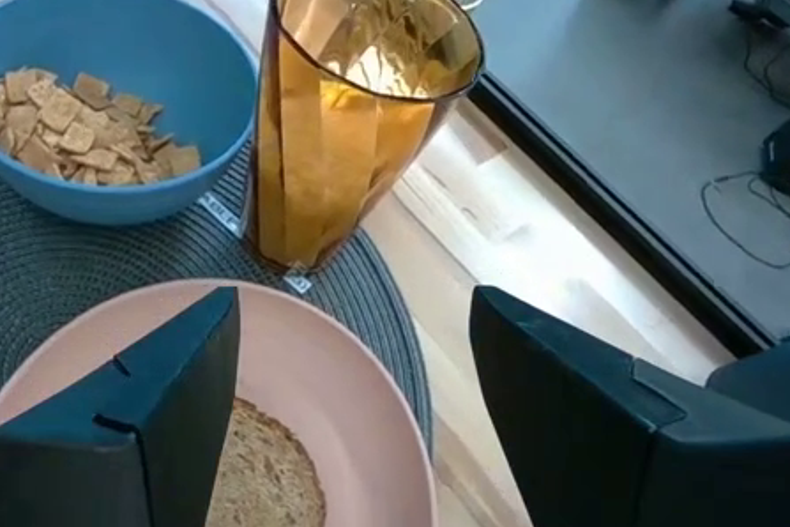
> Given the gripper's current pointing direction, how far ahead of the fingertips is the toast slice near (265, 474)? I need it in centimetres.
11.3
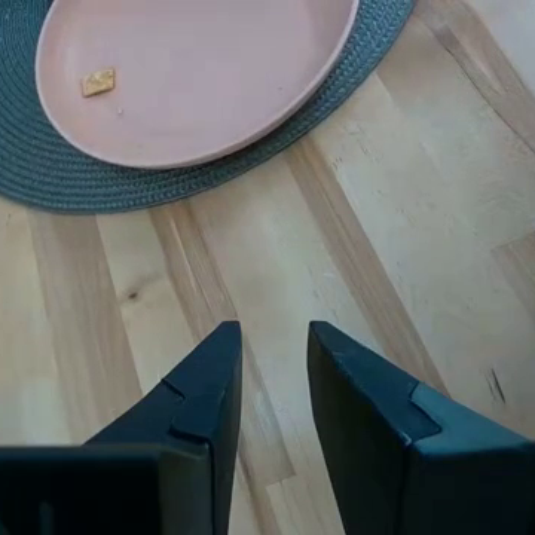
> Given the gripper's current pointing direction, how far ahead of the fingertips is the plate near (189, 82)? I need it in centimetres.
20.4
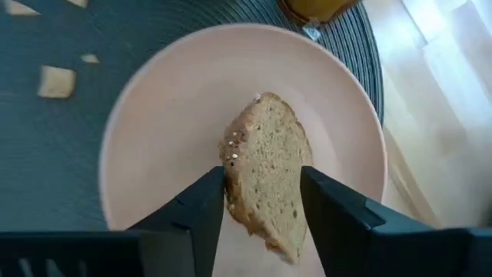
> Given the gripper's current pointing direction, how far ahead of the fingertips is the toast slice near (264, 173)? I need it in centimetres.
0.9
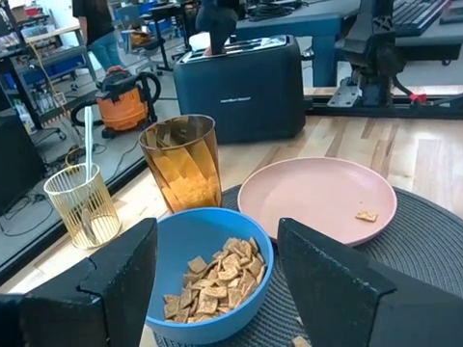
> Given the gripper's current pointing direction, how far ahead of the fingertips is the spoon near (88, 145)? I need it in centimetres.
35.6
